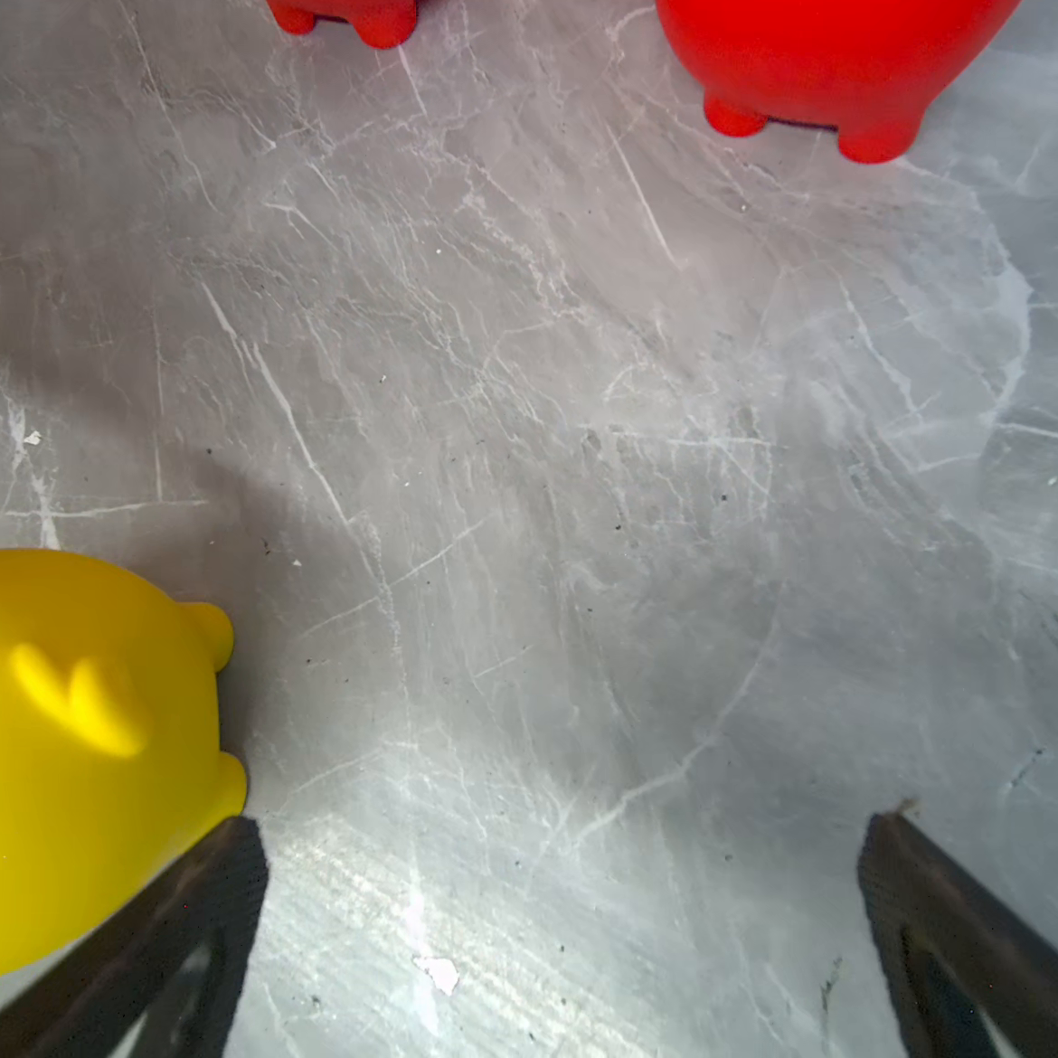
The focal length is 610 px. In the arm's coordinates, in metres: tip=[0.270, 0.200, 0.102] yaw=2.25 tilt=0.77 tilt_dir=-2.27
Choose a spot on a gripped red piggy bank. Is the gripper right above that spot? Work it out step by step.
Gripped red piggy bank: pixel (843, 50)
Going straight down, the gripper lands at: (620, 777)
Gap right in the picture ≈ 0.070 m
Gap up in the picture ≈ 0.184 m
Picture right, in the arm's axes = (cos(yaw), sin(yaw)) = (cos(2.25), sin(2.25)) = (-0.628, 0.778)
Picture up, in the arm's axes = (-sin(yaw), cos(yaw)) = (-0.778, -0.628)
Move = gap right × picture right + gap up × picture up = 0.070 × (-0.628, 0.778) + 0.184 × (-0.778, -0.628) = (-0.187, -0.061) m
New position = tip + move = (0.270, 0.200) + (-0.187, -0.061) = (0.083, 0.139) m
Length of the move = √((-0.187)² + (-0.061)²) = 0.197 m
Lined up (within 0.02 m)? 0.197 ≥ 0.02, so no
